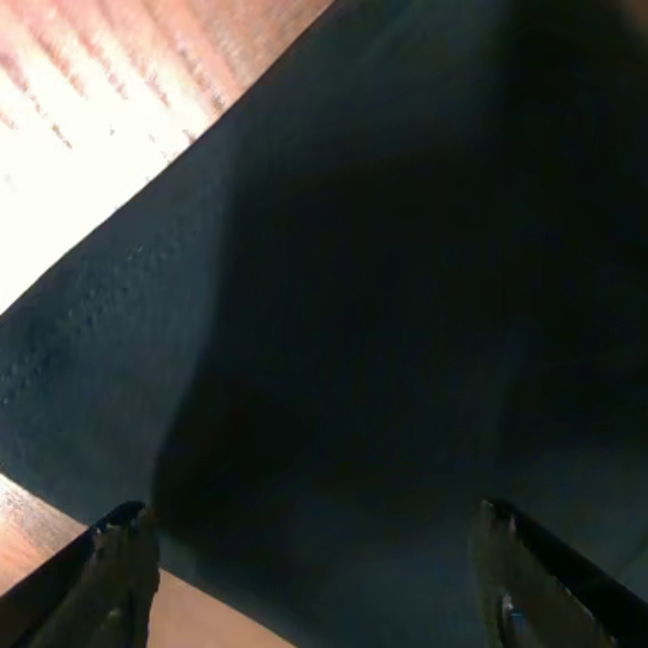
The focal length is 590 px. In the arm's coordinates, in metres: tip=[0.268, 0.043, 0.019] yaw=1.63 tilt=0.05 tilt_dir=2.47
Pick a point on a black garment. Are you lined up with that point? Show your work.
Black garment: at (416, 312)
Going straight down, the gripper lands at: (306, 418)
Offset right in the picture ≈ 0.022 m
Offset up in the picture ≈ 0.025 m
Picture right, in the arm's axes = (cos(yaw), sin(yaw)) = (cos(1.63), sin(1.63)) = (-0.059, 0.998)
Picture up, in the arm's axes = (-sin(yaw), cos(yaw)) = (-0.998, -0.059)
Move = offset right · picture right + offset up · picture up = 0.022 · (-0.059, 0.998) + 0.025 · (-0.998, -0.059) = (-0.026, 0.020) m
Goal = tip + move = (0.268, 0.043) + (-0.026, 0.020) = (0.242, 0.063) m
Length of the move = √((-0.026)² + 0.020²) = 0.033 m
Lined up (within 0.02 m)? 0.033 ≥ 0.02, so no
